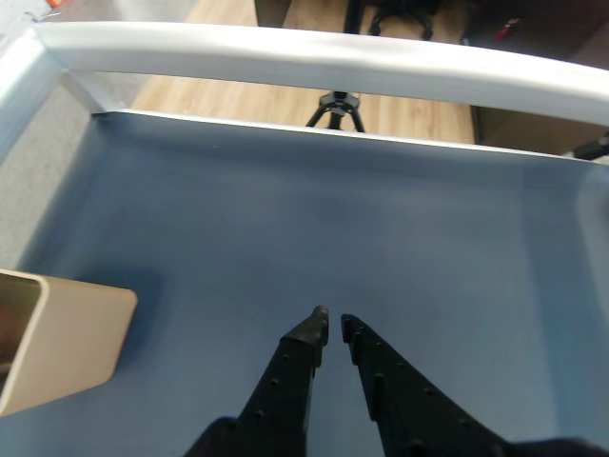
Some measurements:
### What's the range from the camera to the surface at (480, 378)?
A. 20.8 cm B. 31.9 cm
A

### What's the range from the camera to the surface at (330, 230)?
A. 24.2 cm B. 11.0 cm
A

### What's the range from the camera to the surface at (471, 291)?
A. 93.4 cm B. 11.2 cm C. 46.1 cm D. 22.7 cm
D

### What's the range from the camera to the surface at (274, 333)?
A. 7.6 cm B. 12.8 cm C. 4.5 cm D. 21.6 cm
D

